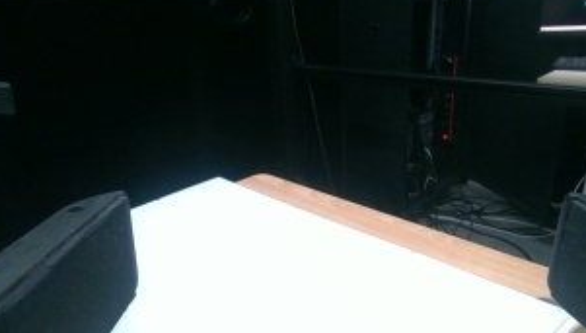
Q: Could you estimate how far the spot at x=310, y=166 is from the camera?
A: 5.2 feet
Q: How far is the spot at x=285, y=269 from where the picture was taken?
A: 1.6 feet
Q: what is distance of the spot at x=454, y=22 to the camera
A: 6.2 feet
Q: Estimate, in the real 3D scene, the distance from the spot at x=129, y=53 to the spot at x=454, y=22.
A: 4.7 feet
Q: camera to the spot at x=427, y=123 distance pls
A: 6.2 feet
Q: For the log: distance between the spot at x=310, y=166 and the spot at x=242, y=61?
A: 1.5 feet
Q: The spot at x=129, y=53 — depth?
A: 3.7 feet
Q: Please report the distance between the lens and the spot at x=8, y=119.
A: 3.2 feet
